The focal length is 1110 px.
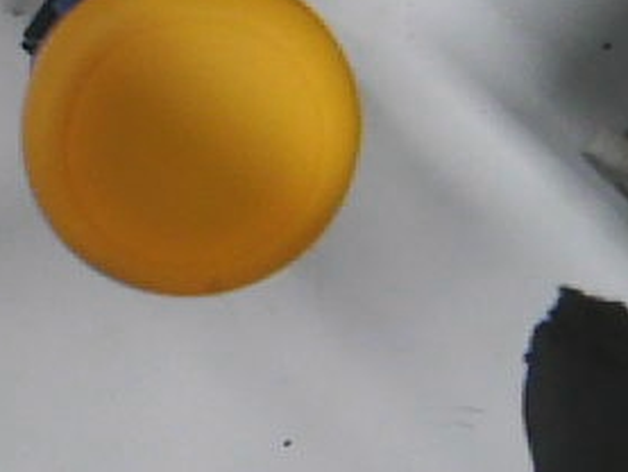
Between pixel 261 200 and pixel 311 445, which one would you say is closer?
pixel 261 200

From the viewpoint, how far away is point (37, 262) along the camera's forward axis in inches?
8.08

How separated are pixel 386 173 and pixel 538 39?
3.7cm

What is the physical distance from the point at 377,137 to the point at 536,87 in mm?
31

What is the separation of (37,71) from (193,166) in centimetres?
2.0

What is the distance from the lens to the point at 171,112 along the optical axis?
0.121 meters

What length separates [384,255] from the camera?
0.217 m

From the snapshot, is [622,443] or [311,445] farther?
[311,445]

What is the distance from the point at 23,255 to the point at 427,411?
0.086m

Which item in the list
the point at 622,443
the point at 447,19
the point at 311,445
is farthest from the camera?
the point at 311,445

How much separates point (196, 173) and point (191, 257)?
0.010 metres

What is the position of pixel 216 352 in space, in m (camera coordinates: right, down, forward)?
(-0.019, 0.022, 0.219)

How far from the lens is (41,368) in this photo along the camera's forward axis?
213mm

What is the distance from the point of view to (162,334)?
0.215 m

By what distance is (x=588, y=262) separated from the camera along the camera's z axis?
22.6 centimetres

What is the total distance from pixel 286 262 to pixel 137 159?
0.85 inches

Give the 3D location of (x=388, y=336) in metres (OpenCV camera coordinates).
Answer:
(0.014, 0.020, 0.224)

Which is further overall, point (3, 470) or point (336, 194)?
point (3, 470)

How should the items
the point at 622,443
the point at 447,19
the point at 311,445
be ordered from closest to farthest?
the point at 622,443
the point at 447,19
the point at 311,445

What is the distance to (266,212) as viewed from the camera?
0.127 m

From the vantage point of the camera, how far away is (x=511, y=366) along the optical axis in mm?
231

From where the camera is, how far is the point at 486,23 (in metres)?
0.204

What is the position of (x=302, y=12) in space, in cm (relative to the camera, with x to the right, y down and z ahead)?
(-0.1, -2.5, 12.3)
